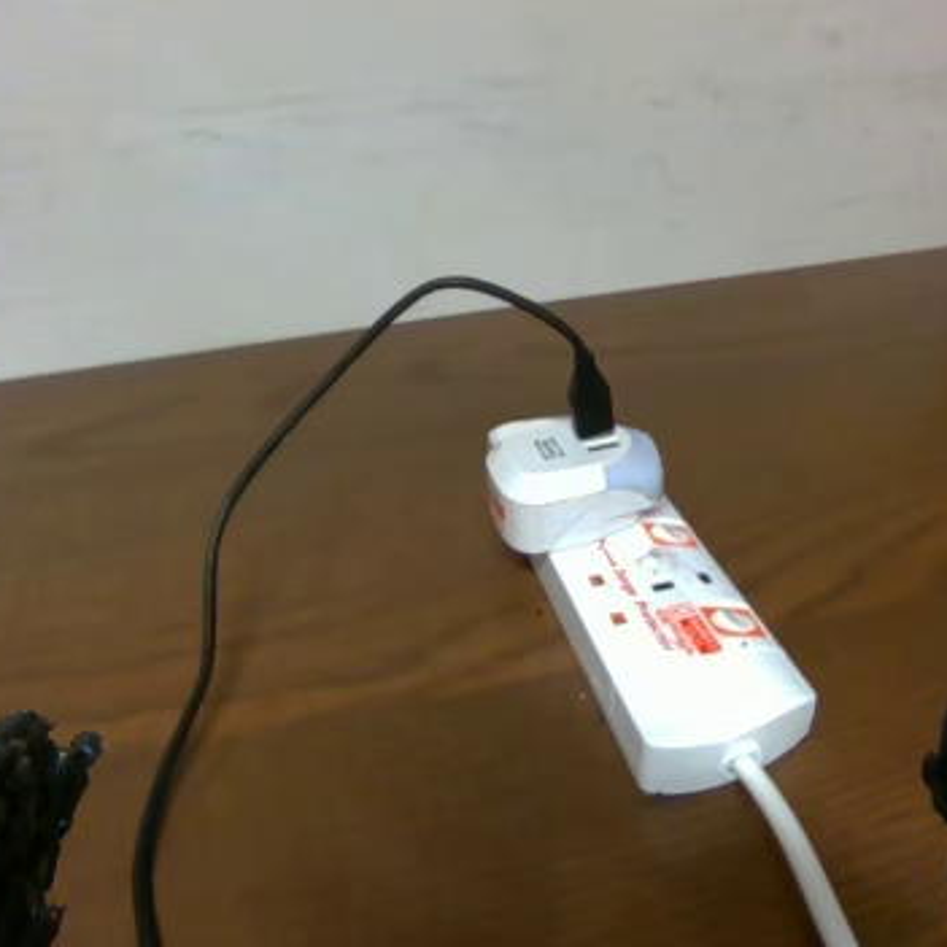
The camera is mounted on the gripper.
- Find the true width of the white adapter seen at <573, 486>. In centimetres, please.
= 6.7
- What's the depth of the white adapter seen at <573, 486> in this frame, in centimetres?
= 34.1
